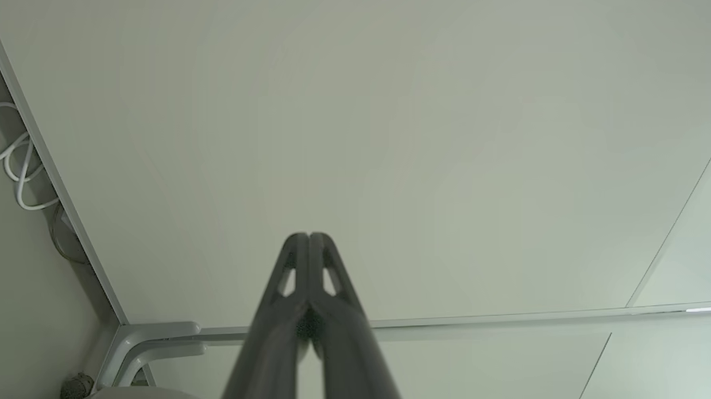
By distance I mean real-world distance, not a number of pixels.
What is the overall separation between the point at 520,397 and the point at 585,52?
90.0 cm

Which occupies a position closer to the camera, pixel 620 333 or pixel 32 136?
pixel 32 136

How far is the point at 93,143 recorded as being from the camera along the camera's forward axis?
599mm

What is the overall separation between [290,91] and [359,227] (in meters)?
0.287

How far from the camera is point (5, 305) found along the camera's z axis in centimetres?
56.9

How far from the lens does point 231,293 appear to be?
0.809 m

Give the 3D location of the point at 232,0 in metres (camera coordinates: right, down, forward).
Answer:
(-0.167, -0.271, 0.521)

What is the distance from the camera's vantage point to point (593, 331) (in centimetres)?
94.1

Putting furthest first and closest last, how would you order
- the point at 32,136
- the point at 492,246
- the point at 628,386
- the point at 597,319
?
the point at 628,386
the point at 597,319
the point at 492,246
the point at 32,136

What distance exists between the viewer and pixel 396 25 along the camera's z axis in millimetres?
567

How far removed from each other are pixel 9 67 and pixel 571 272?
1.093m

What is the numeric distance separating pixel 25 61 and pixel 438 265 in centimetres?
79.8

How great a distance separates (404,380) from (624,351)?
0.542 meters

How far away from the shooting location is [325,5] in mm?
541

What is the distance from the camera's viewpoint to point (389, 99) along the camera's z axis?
62.3cm

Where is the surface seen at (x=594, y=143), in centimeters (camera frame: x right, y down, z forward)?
(40.7, -9.6, 70.1)

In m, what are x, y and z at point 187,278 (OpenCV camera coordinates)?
(-0.351, 0.164, 0.772)

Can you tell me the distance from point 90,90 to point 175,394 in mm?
535

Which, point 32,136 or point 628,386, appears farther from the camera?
point 628,386

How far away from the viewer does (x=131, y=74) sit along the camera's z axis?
0.553 m

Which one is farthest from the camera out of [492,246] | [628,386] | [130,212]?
[628,386]

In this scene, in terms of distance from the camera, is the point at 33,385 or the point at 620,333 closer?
the point at 33,385

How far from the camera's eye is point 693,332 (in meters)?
0.962
